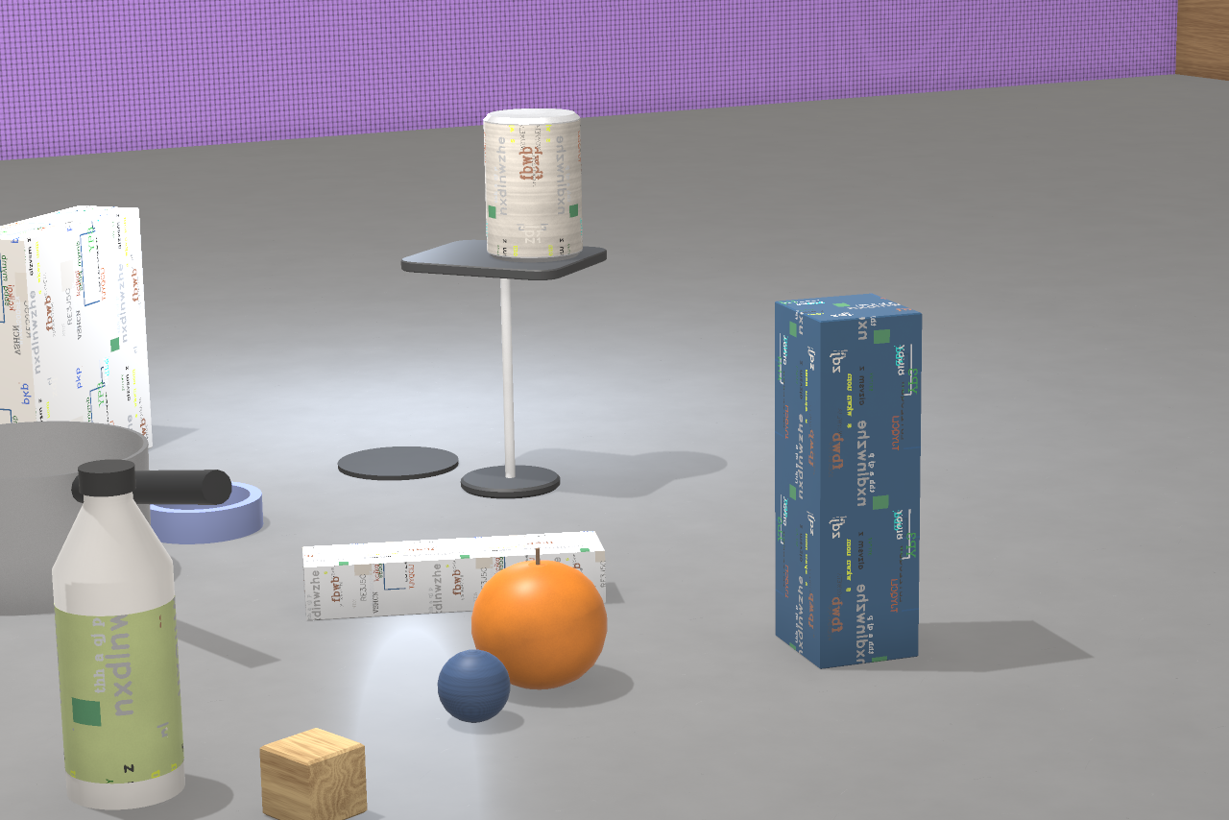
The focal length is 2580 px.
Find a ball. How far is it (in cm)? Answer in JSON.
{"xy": [473, 686], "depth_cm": 149.1}
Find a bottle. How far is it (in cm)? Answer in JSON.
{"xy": [117, 650], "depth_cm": 137.0}
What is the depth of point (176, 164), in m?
3.984
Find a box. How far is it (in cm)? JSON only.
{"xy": [74, 320], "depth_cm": 206.6}
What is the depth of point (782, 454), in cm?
162.5
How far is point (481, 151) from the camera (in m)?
4.085
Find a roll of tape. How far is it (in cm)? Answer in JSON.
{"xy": [210, 518], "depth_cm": 189.5}
